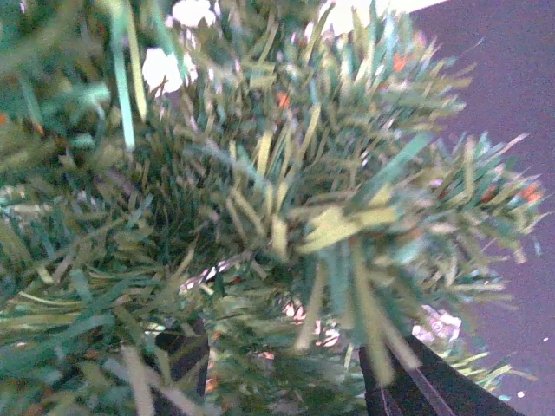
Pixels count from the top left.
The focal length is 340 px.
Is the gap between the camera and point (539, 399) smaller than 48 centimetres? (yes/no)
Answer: yes
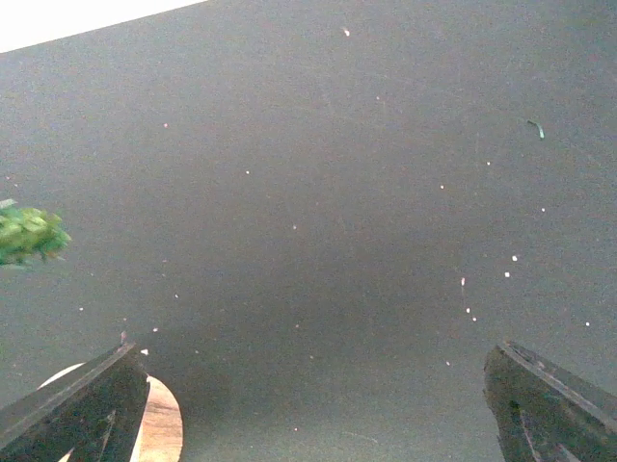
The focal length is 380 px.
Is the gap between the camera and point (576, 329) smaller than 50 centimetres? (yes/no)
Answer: yes
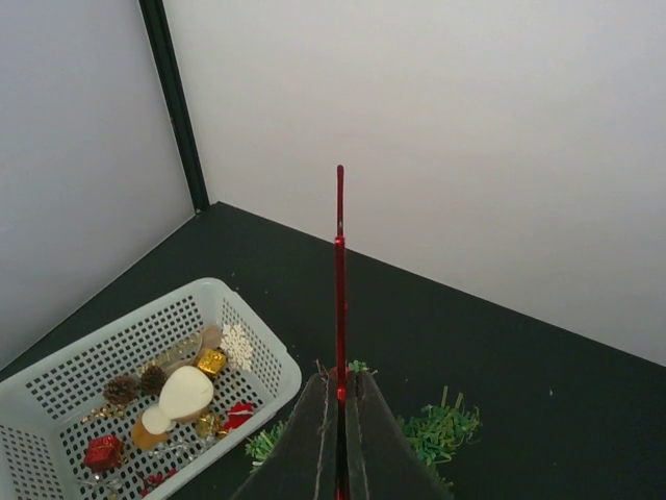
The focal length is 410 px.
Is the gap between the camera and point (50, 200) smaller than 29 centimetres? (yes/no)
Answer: no
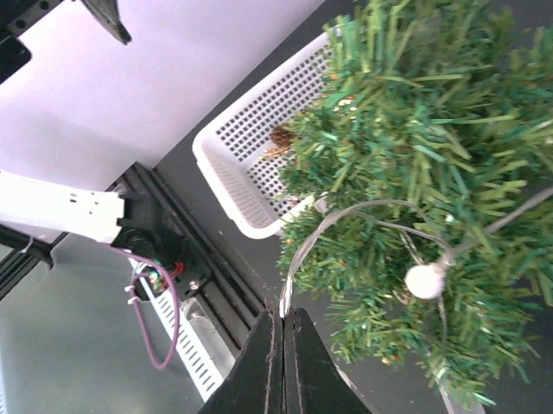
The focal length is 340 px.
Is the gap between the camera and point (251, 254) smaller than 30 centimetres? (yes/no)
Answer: no
